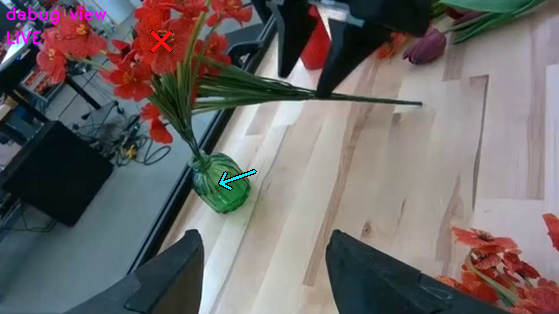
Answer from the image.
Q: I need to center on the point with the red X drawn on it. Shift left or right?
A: left
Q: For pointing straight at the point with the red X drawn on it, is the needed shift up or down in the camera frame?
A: up
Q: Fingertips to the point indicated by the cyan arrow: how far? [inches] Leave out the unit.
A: 11.9
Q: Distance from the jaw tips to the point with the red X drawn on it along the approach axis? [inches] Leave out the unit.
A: 6.5
